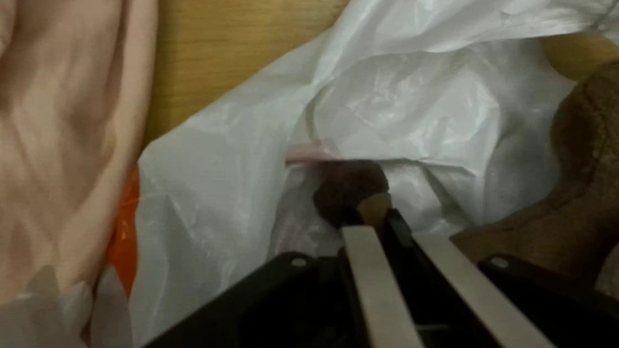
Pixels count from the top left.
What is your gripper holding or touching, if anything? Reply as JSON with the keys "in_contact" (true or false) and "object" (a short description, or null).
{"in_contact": true, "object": "small dark brown item with a tan part"}
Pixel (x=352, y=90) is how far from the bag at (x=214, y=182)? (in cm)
7.0 centimeters
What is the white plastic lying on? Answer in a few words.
A wooden surface.
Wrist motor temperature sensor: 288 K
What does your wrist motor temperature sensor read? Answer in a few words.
288 K
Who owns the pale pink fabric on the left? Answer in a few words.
Can't tell from the photo.
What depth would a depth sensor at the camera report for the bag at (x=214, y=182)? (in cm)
15.8 centimeters
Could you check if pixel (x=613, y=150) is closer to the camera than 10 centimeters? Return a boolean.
false
